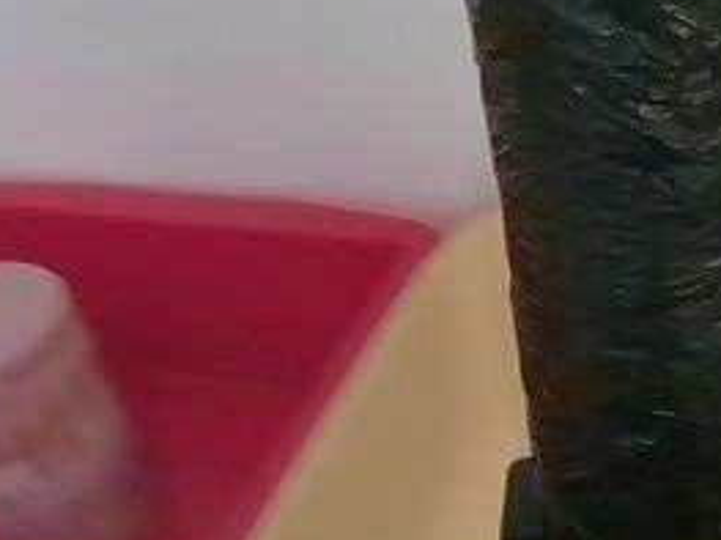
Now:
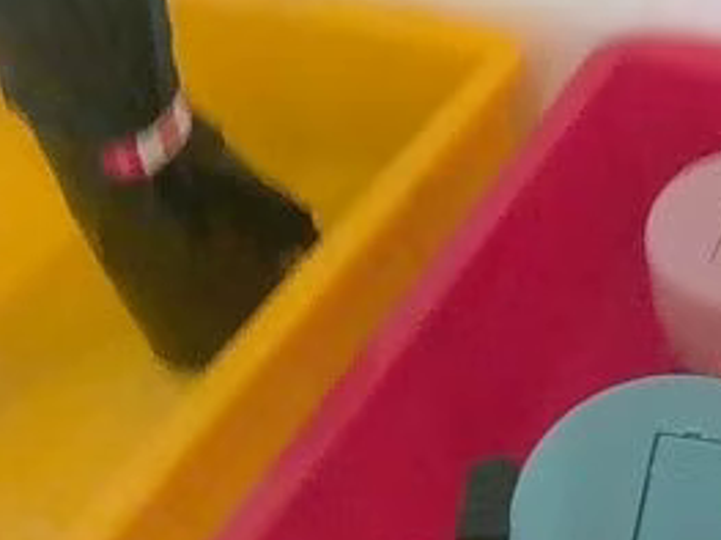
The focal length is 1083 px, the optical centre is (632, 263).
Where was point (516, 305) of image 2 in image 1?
out of view
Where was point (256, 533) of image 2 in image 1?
out of view
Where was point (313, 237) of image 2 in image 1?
out of view
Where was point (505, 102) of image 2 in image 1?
out of view
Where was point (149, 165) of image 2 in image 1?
out of view
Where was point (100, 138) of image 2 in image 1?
out of view
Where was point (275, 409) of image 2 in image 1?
out of view
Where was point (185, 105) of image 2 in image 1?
out of view
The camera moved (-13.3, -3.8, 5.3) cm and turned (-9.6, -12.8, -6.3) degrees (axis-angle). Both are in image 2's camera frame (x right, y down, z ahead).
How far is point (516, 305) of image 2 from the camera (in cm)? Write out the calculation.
Same point in image 1: out of view, so can't triangulate
Depth: about 28.5 cm
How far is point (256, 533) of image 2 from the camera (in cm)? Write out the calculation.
Same point in image 1: out of view, so can't triangulate
Depth: about 21.6 cm
